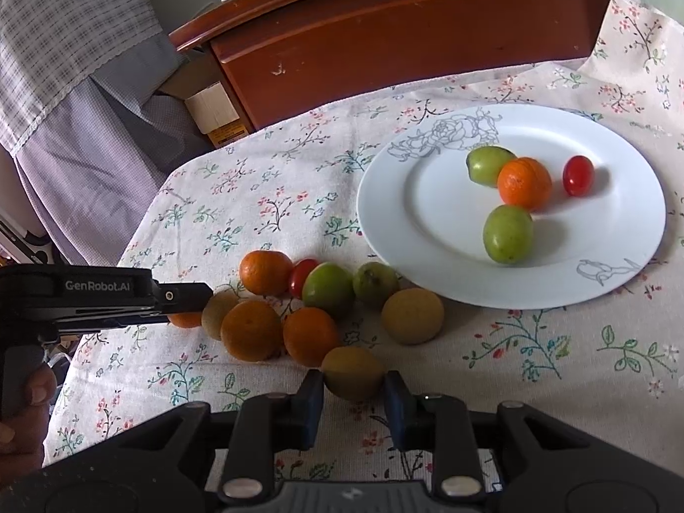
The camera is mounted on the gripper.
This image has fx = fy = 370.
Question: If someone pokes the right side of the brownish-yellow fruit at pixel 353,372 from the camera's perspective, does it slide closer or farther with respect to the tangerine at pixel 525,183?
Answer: Farther.

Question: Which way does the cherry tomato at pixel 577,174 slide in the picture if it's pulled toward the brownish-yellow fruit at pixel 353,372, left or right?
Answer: Left.

